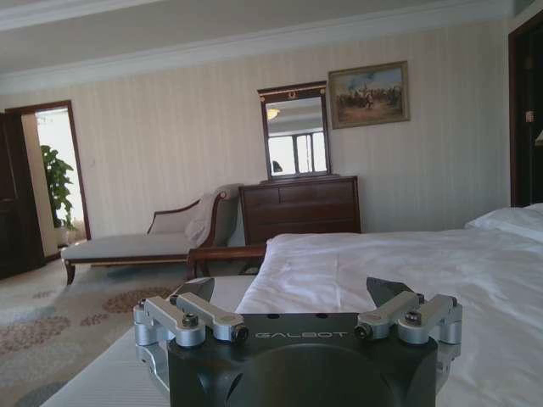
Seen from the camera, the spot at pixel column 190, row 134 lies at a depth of 385.9 cm.
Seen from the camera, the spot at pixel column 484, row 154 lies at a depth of 340.5 cm.
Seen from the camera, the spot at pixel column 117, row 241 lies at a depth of 361.5 cm.
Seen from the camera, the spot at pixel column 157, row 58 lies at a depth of 379.7 cm.
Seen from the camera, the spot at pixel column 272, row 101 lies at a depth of 363.5 cm.
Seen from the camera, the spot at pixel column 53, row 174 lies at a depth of 515.4 cm.
